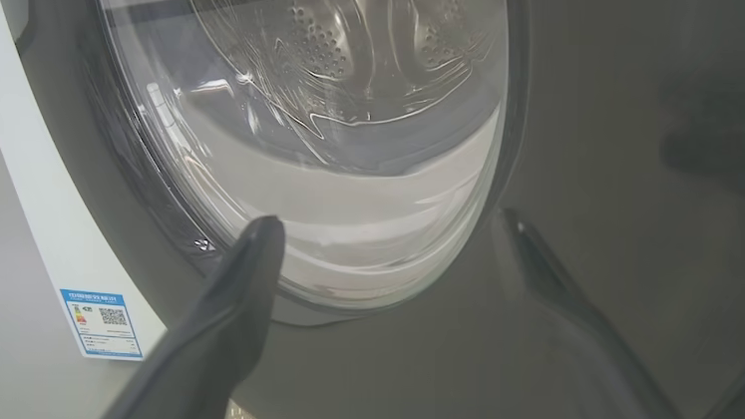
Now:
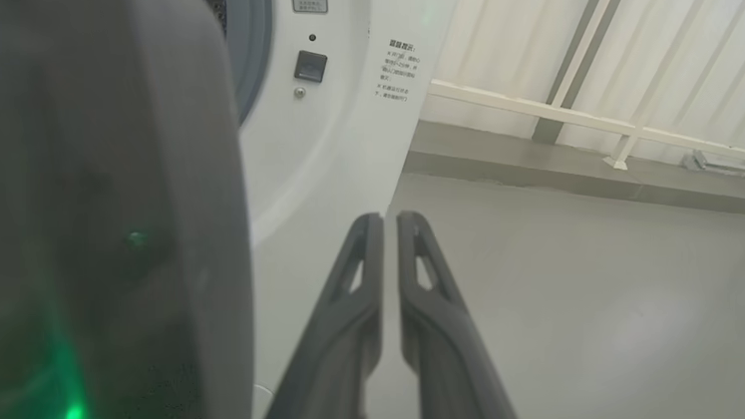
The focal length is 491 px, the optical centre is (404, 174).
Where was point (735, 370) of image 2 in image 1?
out of view
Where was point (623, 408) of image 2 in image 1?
out of view
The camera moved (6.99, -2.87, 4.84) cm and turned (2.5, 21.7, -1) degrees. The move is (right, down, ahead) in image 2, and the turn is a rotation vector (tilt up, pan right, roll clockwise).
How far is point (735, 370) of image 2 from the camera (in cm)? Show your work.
Same point in image 1: out of view, so can't triangulate
Depth by eye ≈ 100.0 cm
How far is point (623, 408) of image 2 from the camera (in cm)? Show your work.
Same point in image 1: out of view, so can't triangulate
Depth by eye ≈ 80.9 cm
